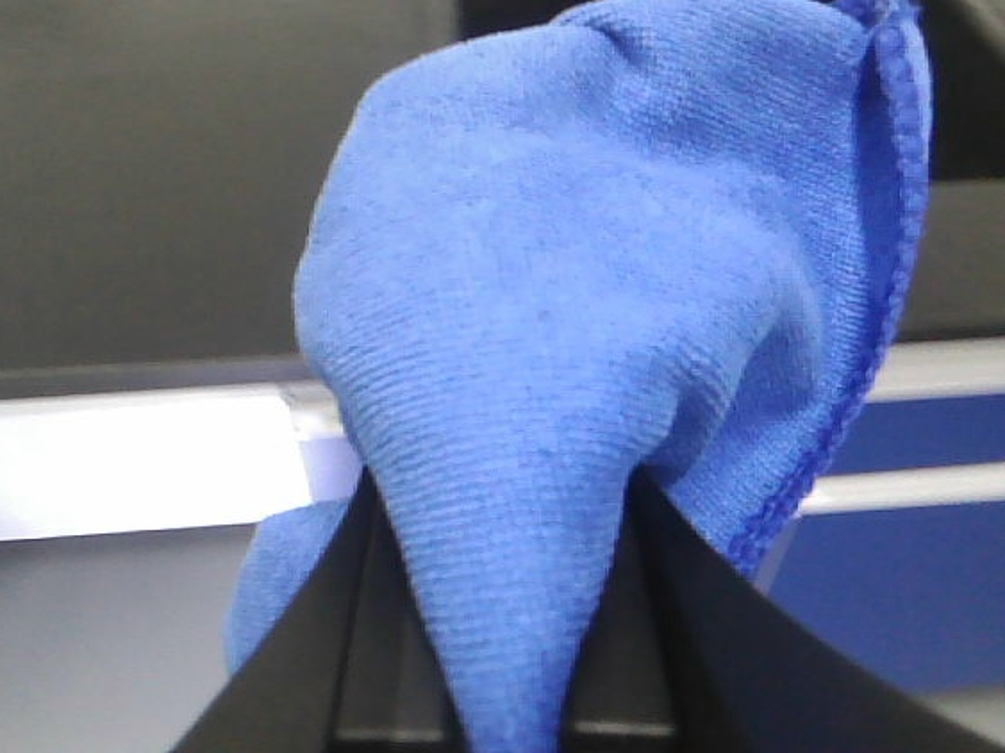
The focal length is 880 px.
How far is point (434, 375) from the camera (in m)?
0.100
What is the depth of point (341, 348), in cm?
10.7
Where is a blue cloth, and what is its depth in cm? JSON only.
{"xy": [613, 236], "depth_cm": 11.7}
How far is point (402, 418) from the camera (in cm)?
9.9
